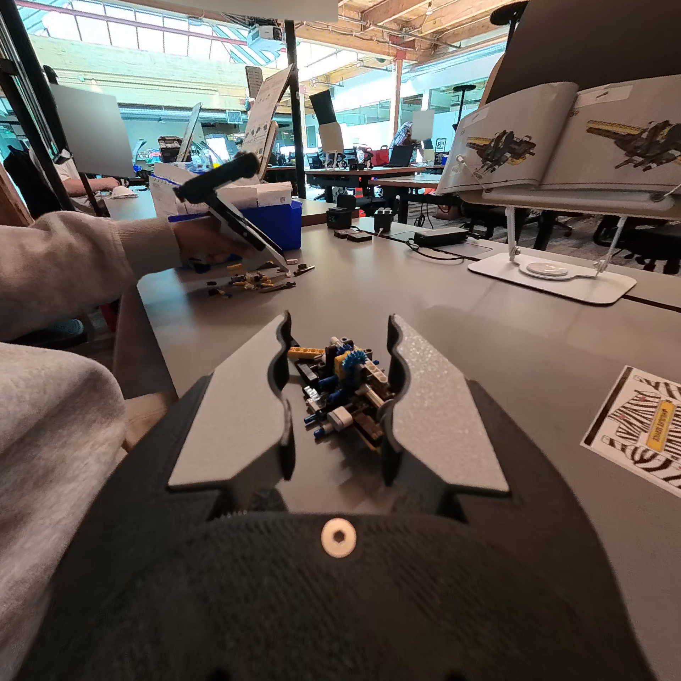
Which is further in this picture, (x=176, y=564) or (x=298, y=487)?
(x=298, y=487)

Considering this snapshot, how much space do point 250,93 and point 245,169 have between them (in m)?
4.820

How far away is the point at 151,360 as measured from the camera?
1.113 ft

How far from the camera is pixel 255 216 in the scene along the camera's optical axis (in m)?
0.609

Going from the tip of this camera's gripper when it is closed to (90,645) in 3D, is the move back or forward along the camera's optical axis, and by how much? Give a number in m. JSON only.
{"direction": "back", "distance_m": 0.114}

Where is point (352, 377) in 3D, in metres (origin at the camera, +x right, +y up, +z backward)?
(0.009, -0.029, -0.223)

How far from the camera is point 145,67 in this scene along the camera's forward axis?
466.6 centimetres

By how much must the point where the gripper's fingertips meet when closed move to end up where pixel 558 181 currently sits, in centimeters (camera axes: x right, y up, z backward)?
(29.0, 19.7, -22.7)

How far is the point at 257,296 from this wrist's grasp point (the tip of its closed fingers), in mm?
347

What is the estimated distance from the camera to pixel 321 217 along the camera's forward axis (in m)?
0.970

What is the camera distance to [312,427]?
23.7cm

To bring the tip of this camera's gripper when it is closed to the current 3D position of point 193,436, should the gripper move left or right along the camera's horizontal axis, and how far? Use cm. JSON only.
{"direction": "left", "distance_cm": 3.7}

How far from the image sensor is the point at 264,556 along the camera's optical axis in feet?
0.156

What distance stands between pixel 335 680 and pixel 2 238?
493 mm

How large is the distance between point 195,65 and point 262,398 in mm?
7203

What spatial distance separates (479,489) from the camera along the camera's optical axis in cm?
6.2

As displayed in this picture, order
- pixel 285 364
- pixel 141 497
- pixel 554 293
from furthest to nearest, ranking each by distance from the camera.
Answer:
pixel 554 293 → pixel 285 364 → pixel 141 497

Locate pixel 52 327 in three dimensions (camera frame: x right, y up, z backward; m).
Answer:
(-0.377, 0.017, -0.374)

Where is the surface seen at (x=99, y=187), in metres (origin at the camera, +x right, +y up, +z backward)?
(-1.383, 0.882, -1.642)

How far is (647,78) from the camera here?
1.093 ft

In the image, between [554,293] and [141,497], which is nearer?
[141,497]

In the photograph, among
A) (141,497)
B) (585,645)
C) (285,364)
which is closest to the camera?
(585,645)

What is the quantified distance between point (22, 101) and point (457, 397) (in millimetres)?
1001

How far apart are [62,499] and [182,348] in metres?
0.199

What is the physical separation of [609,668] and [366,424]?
6.13 inches

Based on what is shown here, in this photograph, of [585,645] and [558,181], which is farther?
[558,181]

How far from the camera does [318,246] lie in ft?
2.364
